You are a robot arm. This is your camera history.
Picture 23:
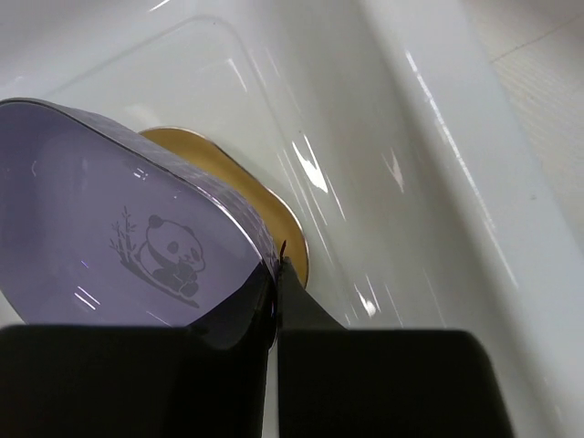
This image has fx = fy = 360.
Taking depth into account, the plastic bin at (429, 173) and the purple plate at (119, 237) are 18 centimetres apart.
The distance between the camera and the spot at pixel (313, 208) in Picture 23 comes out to 23 centimetres.
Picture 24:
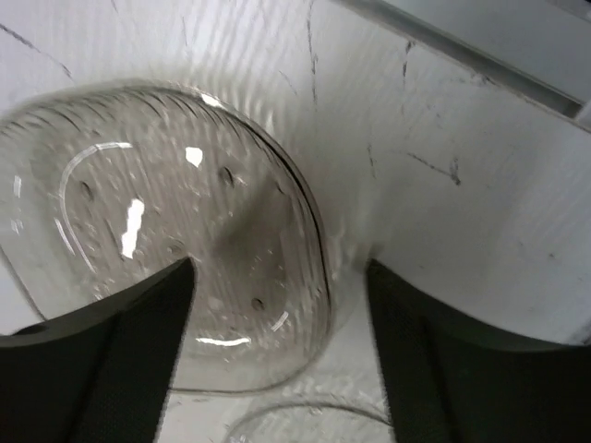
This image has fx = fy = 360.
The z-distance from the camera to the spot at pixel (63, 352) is 7 centimetres.
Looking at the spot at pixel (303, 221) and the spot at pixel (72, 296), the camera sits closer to the spot at pixel (303, 221).
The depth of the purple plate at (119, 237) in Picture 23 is 17 centimetres.
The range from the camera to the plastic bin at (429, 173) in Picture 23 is 23 centimetres.
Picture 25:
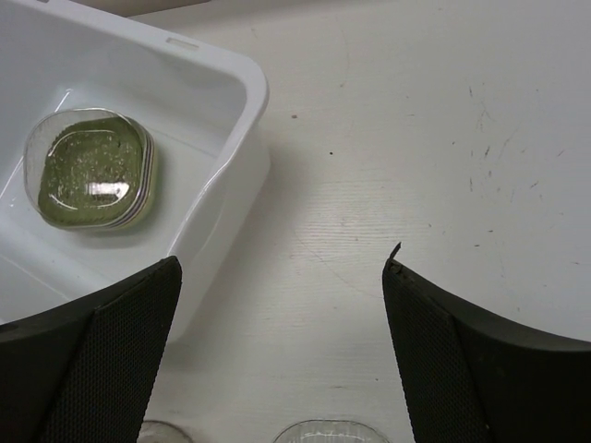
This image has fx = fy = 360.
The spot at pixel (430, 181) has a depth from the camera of 41 centimetres.
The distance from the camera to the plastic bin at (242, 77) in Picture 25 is 32 centimetres.
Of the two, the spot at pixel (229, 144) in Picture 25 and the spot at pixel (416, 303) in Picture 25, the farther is the spot at pixel (229, 144) in Picture 25.
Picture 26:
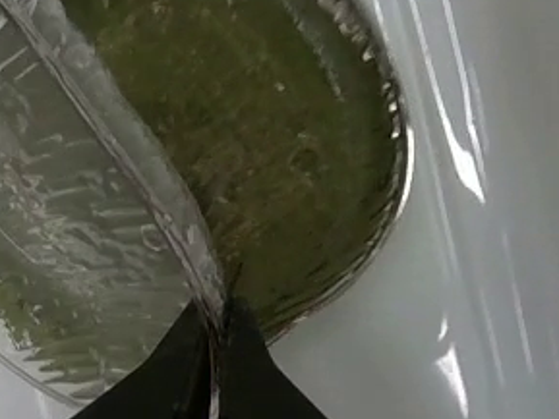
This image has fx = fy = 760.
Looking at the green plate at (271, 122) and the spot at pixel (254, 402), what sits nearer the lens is the spot at pixel (254, 402).
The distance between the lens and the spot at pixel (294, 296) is 24 centimetres.
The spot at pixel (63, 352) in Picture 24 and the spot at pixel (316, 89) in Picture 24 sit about 10 centimetres from each other.
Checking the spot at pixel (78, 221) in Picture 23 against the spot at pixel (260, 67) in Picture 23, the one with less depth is the spot at pixel (78, 221) in Picture 23.
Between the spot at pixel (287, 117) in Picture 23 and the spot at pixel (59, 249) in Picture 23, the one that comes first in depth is the spot at pixel (59, 249) in Picture 23.
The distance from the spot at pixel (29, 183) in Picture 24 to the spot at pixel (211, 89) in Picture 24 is 10 centimetres.
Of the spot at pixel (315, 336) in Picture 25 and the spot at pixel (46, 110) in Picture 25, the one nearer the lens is the spot at pixel (315, 336) in Picture 25.
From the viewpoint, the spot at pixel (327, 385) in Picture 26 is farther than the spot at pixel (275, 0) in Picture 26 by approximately 4 centimetres.
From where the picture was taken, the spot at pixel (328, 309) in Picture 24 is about 16 centimetres away.
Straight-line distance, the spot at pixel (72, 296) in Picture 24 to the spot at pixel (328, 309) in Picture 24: 13 centimetres.
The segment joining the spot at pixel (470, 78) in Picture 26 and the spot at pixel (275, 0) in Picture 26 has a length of 8 centimetres.
